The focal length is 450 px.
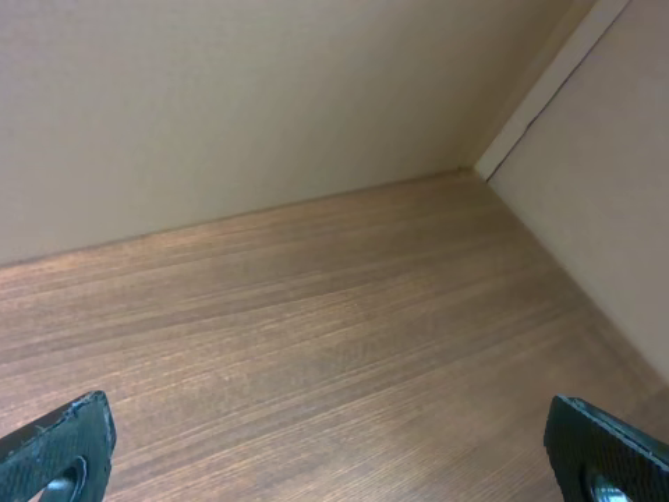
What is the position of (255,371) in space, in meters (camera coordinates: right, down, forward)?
(-0.073, 0.113, 0.425)

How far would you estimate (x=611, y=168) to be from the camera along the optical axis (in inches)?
22.43

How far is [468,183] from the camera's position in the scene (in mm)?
698

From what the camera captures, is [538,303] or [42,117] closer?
[42,117]

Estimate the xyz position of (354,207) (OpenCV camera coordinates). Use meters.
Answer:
(0.027, -0.058, 0.601)

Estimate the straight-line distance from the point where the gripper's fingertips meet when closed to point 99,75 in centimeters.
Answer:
32.5

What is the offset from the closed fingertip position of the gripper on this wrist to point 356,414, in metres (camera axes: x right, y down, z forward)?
(0.019, 0.119, 0.327)

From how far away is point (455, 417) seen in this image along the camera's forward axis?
44.5 centimetres

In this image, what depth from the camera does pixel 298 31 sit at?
374 millimetres

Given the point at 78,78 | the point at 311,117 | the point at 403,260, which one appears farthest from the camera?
the point at 403,260

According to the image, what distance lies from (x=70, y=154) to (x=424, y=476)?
15.96 inches

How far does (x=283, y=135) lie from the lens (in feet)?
1.524

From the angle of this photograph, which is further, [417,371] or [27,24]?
[417,371]

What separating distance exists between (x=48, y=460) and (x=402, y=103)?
1.652 feet

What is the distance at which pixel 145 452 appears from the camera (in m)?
0.360

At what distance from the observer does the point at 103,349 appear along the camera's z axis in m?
0.403

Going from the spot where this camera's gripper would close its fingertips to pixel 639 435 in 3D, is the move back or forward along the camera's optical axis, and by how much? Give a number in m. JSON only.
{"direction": "back", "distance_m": 0.024}

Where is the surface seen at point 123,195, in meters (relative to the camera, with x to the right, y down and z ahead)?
(-0.197, -0.051, 0.424)

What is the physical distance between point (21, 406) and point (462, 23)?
530mm

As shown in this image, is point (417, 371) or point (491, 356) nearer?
point (417, 371)

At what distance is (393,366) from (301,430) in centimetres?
11.7

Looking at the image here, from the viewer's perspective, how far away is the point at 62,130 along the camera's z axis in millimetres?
341

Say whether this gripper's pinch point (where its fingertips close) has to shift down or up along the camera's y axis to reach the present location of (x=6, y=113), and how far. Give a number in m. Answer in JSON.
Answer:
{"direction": "up", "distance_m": 0.129}

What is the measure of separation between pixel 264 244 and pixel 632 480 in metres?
0.472

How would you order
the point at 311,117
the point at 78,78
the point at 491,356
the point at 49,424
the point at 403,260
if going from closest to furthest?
the point at 49,424
the point at 78,78
the point at 311,117
the point at 491,356
the point at 403,260

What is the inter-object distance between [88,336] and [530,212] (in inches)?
23.52

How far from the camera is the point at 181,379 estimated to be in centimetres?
40.3
